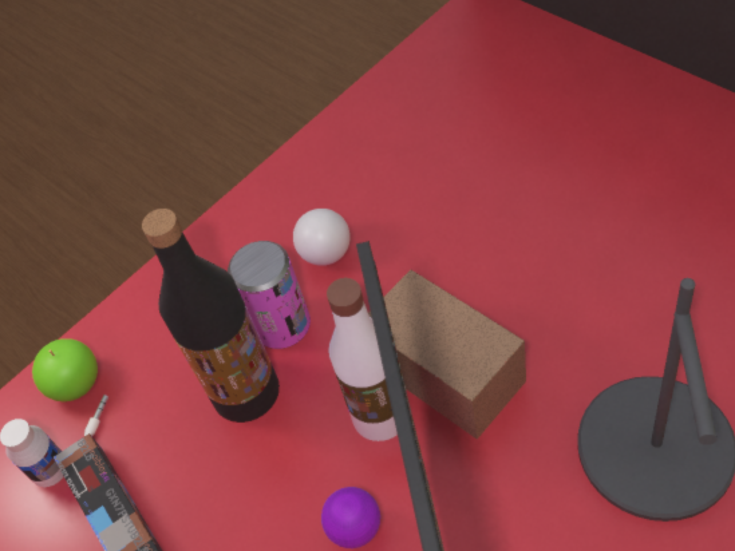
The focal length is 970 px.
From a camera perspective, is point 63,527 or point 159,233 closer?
point 159,233

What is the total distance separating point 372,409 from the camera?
3.129 ft

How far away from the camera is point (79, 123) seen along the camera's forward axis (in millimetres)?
2674

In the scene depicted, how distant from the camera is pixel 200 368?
95.7 cm

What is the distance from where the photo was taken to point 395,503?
96.9 centimetres

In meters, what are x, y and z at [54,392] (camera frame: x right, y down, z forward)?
(-0.339, 0.127, 1.053)

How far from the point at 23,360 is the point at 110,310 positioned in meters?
1.192

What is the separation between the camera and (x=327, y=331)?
3.599 feet

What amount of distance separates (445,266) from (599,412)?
25.1 centimetres

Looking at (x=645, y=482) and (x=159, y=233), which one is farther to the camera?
(x=645, y=482)

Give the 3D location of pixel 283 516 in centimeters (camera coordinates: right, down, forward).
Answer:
(-8.4, 24.1, 97.8)

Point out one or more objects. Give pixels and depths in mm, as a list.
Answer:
- box [115,519]: 960 mm
- bottle [359,363]: 890 mm
- ball [321,237]: 1100 mm

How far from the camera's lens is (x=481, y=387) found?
93.4 centimetres

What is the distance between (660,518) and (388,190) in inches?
19.80

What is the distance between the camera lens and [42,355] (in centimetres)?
105.9

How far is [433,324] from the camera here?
0.982 metres

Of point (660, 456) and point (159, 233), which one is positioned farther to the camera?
point (660, 456)

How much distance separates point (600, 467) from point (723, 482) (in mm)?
112
